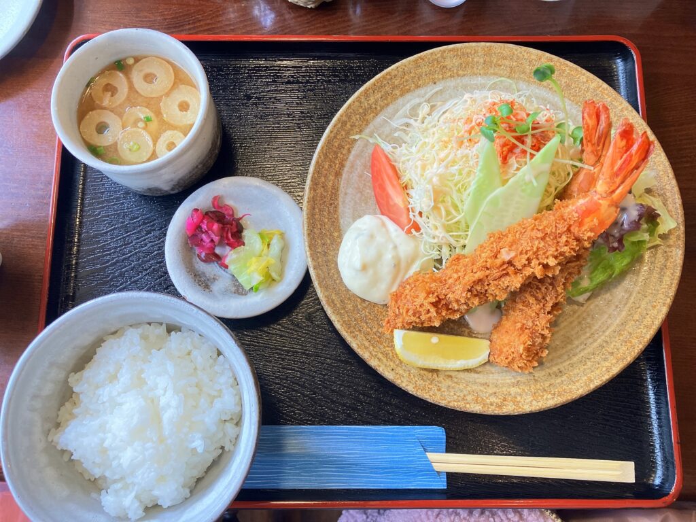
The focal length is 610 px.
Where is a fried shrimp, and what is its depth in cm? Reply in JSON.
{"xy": [549, 290], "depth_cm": 40.3}
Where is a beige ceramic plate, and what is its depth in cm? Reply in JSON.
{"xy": [577, 327], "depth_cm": 41.7}
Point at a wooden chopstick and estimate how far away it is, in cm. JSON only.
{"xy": [537, 467], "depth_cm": 40.1}
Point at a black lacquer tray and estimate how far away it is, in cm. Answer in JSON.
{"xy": [303, 338], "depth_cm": 42.4}
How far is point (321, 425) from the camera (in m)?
0.409
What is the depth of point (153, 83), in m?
0.409
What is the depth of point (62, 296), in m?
0.430
